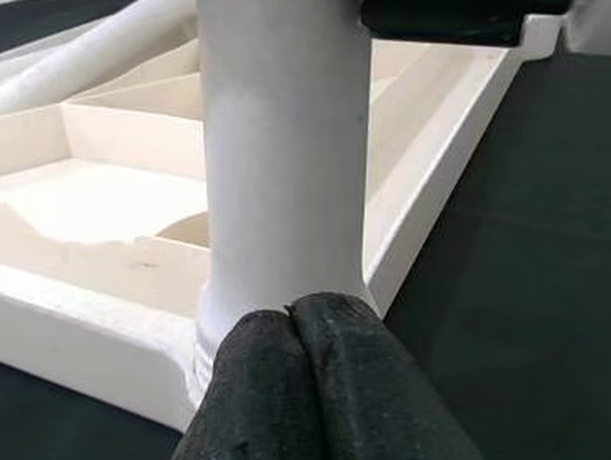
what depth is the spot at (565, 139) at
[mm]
About 427 mm.
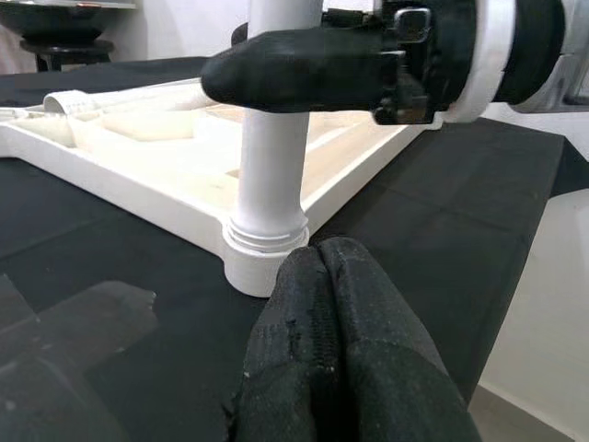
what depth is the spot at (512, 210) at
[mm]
About 354 mm.
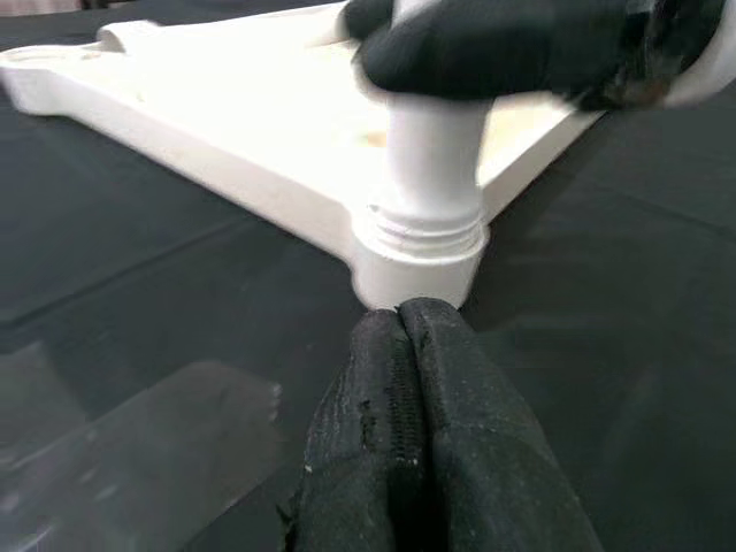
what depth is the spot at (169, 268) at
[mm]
About 215 mm.
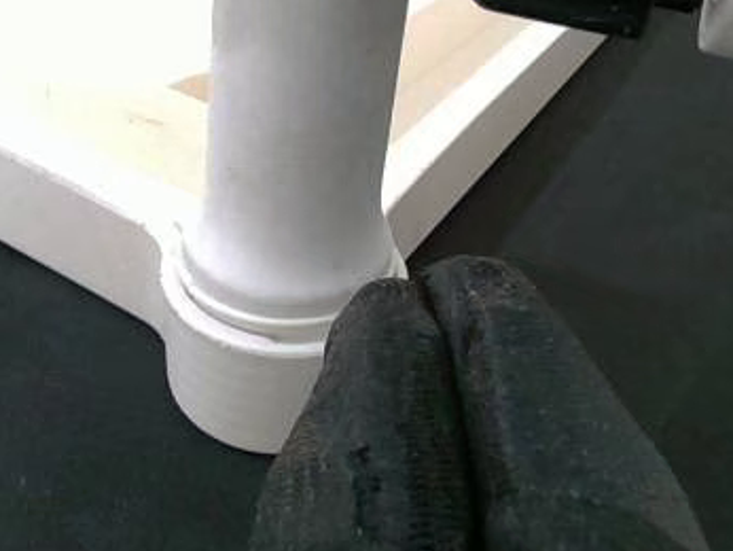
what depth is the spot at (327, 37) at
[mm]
About 122 mm.
